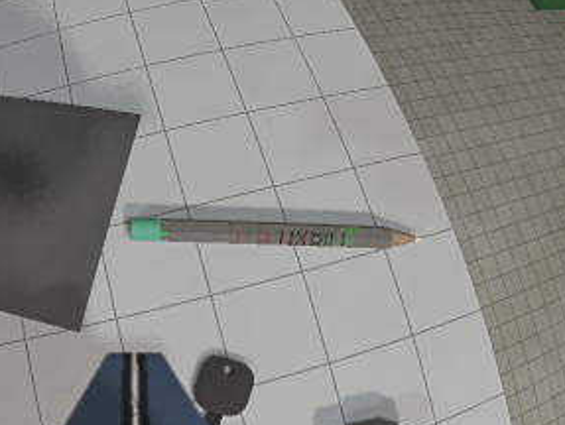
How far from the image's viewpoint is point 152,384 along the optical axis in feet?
0.307

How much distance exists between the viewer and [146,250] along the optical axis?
0.667 feet

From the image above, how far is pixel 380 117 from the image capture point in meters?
0.248

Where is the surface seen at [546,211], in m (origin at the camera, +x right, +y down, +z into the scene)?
(0.632, -0.011, 1.083)

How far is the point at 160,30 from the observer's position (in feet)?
0.810

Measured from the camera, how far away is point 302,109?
24.1 centimetres

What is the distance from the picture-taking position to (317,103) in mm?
244

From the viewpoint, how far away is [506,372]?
0.929 m

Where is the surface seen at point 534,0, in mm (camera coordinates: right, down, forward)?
(813, -639, 1338)

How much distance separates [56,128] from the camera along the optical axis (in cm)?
21.4

